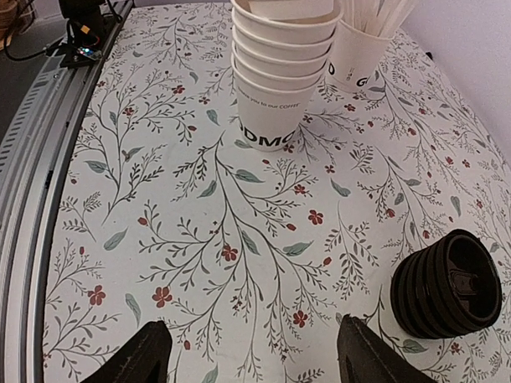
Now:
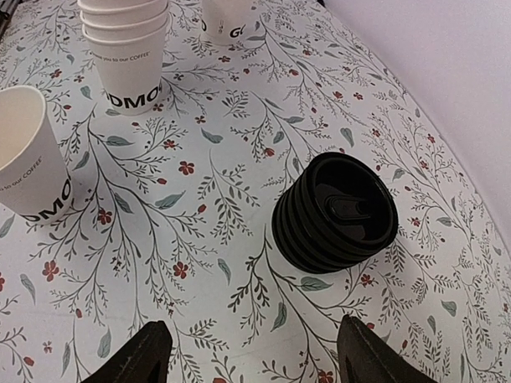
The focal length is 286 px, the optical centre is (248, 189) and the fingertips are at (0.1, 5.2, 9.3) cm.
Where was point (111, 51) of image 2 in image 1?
[262, 95]
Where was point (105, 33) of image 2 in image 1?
[259, 78]
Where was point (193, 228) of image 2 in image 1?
[317, 279]
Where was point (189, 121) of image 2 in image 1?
[319, 168]
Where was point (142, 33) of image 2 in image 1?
[296, 87]
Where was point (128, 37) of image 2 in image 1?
[282, 88]
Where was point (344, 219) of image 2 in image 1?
[462, 295]
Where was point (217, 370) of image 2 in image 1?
out of view
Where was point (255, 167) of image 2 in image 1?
[378, 226]
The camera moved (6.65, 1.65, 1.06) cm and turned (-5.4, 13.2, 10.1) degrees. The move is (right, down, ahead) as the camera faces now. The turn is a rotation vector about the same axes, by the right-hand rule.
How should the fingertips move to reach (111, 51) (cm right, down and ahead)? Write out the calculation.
Match in image 1: (262, 95)
Lens distortion: too large to triangulate
Depth: about 21.7 cm
Right of the camera: about -12.3 cm
Down from the camera: about -12.4 cm
From the fingertips = (right, down, depth) - fingertips = (-12.3, -12.4, 21.7) - (0.1, 5.2, 9.3) = (-12.4, -17.6, 12.4) cm
If I closed now, would that point be between the fingertips? no
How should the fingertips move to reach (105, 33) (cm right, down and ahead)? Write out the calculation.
Match in image 1: (259, 78)
Lens distortion: too large to triangulate
Depth: about 20.1 cm
Right of the camera: about -12.3 cm
Down from the camera: about -13.4 cm
From the fingertips = (right, down, depth) - fingertips = (-12.3, -13.4, 20.1) - (0.1, 5.2, 9.3) = (-12.4, -18.6, 10.8) cm
If I closed now, would that point be between the fingertips? no
